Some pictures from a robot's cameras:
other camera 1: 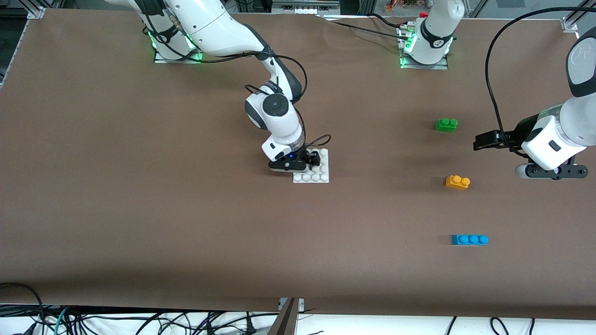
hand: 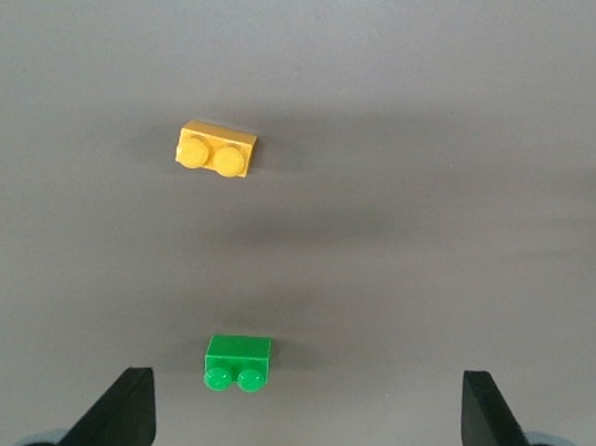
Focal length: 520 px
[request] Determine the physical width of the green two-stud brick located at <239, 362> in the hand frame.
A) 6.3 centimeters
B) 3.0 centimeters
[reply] A
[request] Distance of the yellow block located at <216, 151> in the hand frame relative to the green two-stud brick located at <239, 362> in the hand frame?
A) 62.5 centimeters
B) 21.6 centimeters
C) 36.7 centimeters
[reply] B
